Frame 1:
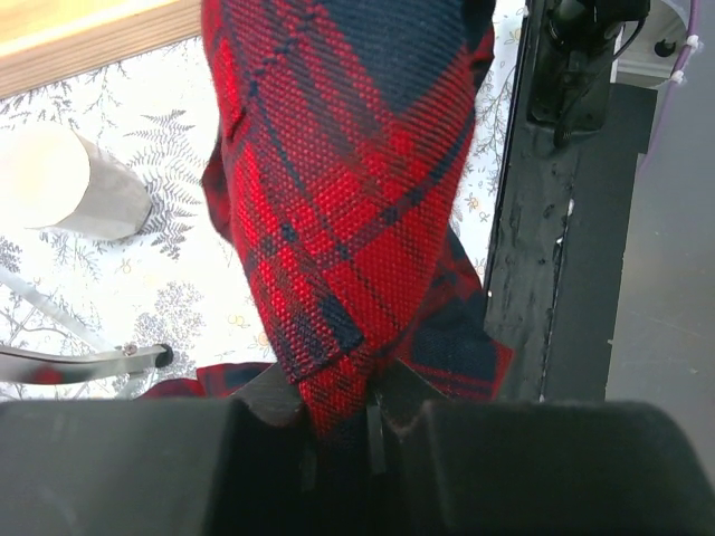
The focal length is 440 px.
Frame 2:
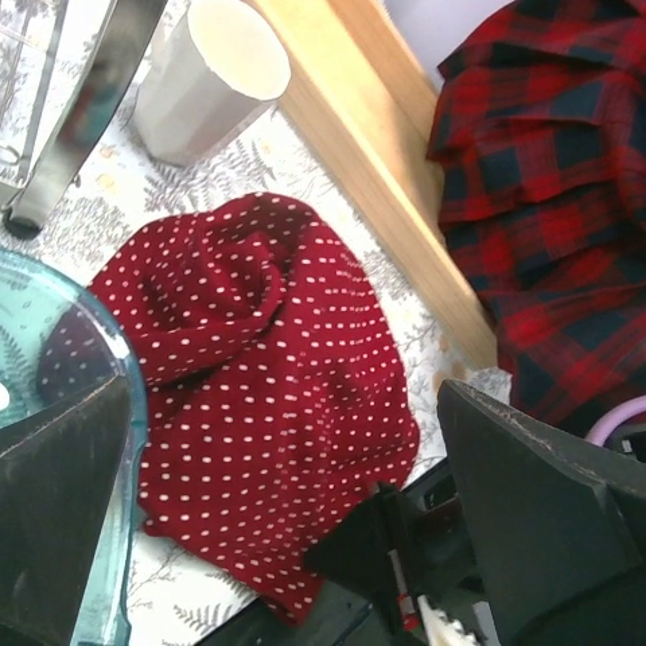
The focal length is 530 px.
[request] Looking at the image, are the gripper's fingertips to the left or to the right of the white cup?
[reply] Right.
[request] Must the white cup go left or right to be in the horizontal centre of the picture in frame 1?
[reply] Right.
